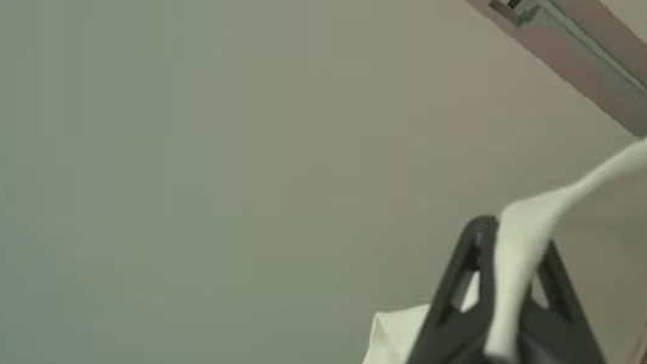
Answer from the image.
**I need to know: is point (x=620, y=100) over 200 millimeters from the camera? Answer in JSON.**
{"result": true}

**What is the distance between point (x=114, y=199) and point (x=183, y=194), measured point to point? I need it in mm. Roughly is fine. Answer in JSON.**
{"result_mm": 84}

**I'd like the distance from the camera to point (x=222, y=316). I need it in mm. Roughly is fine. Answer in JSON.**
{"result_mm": 818}

